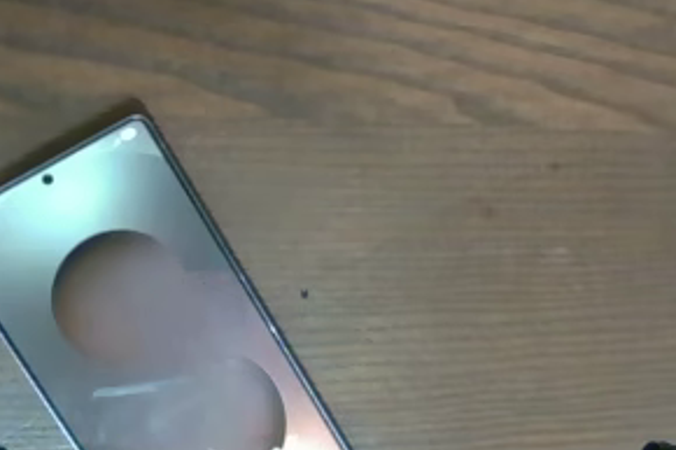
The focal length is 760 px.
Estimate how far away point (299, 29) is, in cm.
29.4
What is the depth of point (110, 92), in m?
0.270
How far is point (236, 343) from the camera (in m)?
0.271
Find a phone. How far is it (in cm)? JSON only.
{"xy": [92, 255], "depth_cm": 25.7}
